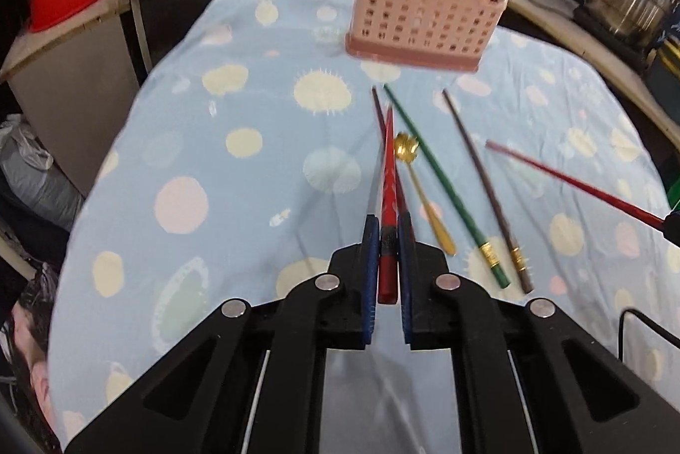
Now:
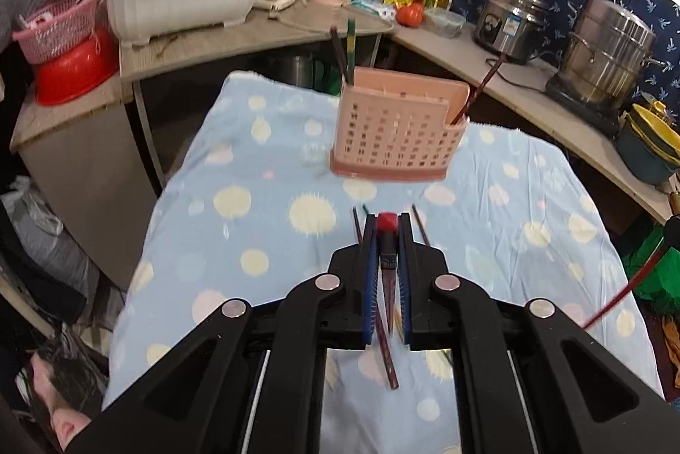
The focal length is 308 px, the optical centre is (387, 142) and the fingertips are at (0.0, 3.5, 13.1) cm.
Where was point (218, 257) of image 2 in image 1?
[200, 138]
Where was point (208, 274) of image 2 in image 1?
[184, 158]
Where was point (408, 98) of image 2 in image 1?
out of view
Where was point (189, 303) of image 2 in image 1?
[156, 193]
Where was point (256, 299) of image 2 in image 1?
[245, 193]
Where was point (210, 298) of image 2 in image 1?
[183, 186]
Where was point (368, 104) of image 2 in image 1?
out of view
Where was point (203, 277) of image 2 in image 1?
[177, 161]
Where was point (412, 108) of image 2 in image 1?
out of view
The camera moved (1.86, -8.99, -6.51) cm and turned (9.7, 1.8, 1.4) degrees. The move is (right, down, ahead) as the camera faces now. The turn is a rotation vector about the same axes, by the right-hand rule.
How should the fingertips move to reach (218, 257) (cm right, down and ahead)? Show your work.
Same point in image 1: (200, 138)
Lens distortion: too large to triangulate
Depth ~ 29.1 cm
Right of the camera ~ -19.0 cm
Down from the camera ~ 12.8 cm
Offset = (right, down, depth) - fingertips = (-19.0, 12.8, 29.1) - (0.0, 3.5, 13.1) = (-19.0, 9.3, 16.0) cm
If I closed now, would that point be between the fingertips? no
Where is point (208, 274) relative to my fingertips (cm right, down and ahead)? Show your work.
Same point in image 1: (184, 158)
Lens distortion: too large to triangulate
Depth ~ 27.0 cm
Right of the camera ~ -19.5 cm
Down from the camera ~ 14.3 cm
Offset = (right, down, depth) - fingertips = (-19.5, 14.3, 27.0) - (0.0, 3.5, 13.1) = (-19.5, 10.8, 13.9) cm
If I closed now, would that point be between the fingertips? no
